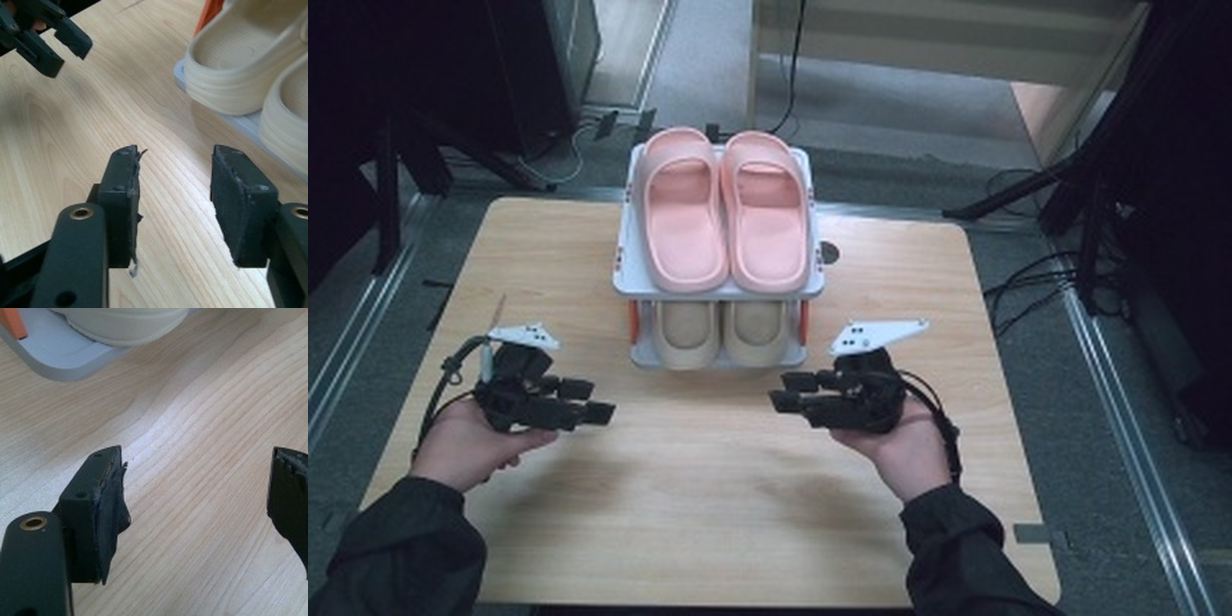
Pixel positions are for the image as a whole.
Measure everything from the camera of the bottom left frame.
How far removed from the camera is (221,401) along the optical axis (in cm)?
21.5

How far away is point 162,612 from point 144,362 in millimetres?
155

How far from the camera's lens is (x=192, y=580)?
16.0cm

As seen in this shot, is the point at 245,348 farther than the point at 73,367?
Yes

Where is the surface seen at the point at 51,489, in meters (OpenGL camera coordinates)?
(-0.052, -0.014, -0.155)

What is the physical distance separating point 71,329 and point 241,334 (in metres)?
0.143

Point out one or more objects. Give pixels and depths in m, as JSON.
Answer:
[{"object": "beige slipper", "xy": [116, 317], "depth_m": 0.164}, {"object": "grey shoe rack", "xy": [56, 355], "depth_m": 0.173}]

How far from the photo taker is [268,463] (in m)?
0.208

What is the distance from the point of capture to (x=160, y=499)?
0.565 feet

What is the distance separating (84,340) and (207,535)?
13.8 centimetres

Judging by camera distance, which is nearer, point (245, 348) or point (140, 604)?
point (140, 604)

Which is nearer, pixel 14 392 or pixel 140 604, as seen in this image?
pixel 140 604

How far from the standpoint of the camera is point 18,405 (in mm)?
166

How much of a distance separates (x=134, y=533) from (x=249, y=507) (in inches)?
3.06

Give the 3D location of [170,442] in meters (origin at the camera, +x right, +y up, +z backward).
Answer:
(0.011, 0.012, -0.188)

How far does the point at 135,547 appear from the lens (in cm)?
15.8

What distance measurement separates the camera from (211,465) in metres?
0.191

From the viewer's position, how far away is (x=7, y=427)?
160 mm
